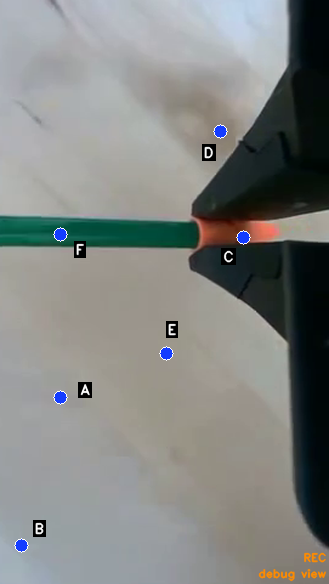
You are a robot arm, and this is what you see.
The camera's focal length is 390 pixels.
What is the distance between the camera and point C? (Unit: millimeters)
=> 91 mm
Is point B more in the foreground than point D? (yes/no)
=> yes
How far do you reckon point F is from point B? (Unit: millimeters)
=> 109 mm
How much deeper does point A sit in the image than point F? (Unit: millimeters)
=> 44 mm
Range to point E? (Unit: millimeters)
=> 147 mm
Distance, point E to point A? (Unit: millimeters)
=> 41 mm
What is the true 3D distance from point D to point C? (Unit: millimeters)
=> 82 mm
